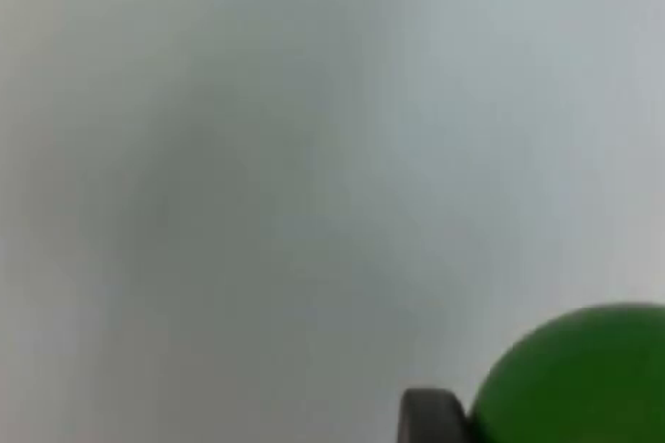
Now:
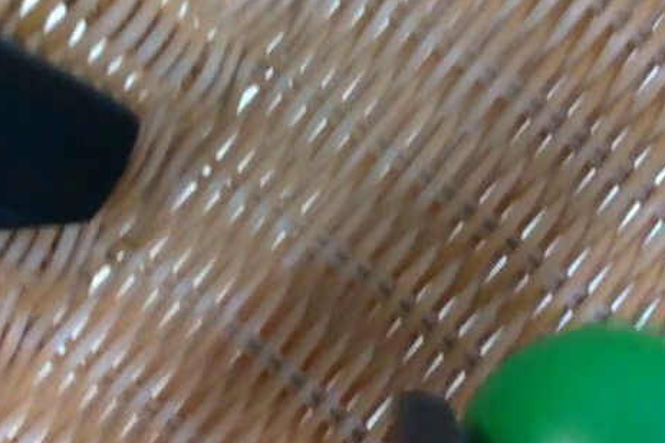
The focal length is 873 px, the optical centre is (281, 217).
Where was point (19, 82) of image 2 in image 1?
out of view
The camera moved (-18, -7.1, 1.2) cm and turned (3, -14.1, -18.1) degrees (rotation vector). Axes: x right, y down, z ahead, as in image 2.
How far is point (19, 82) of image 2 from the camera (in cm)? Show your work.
In image 1: out of view, so can't triangulate
Depth ≈ 13.8 cm
